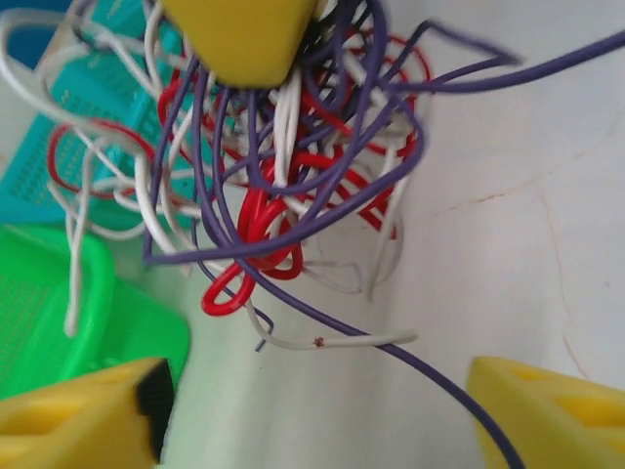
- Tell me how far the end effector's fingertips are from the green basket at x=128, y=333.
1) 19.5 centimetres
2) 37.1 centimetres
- 1)
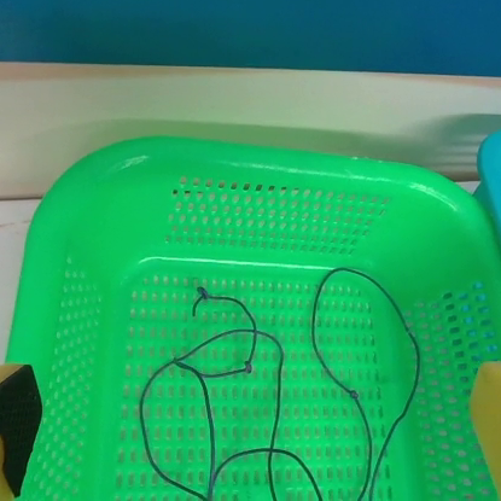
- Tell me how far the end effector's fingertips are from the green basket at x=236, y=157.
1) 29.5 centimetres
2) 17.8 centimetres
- 2)
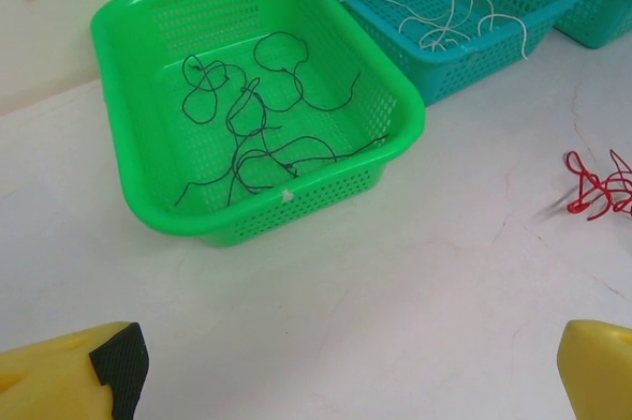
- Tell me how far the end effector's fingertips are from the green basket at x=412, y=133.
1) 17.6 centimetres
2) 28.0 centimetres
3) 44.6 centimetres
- 2)
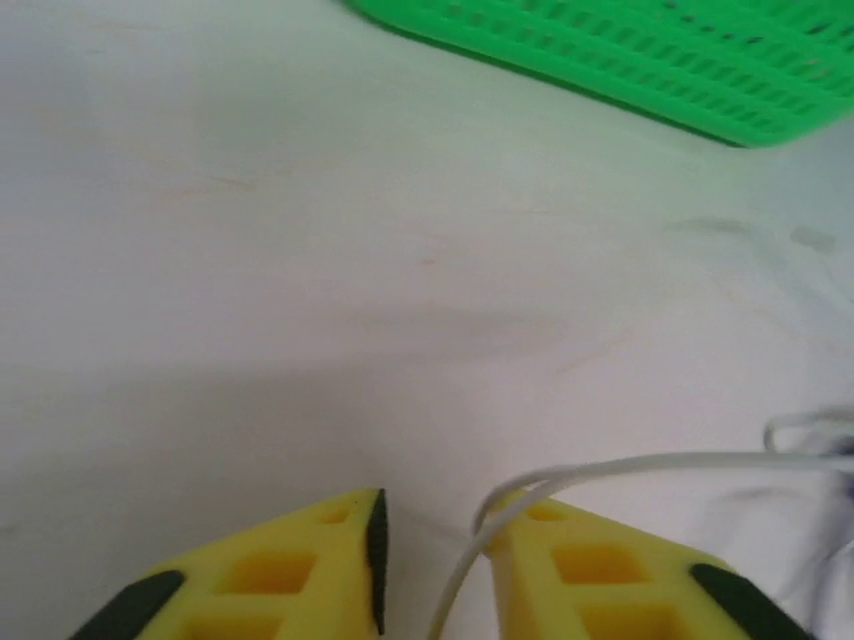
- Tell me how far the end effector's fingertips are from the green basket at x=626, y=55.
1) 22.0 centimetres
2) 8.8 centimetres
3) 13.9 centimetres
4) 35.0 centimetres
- 3)
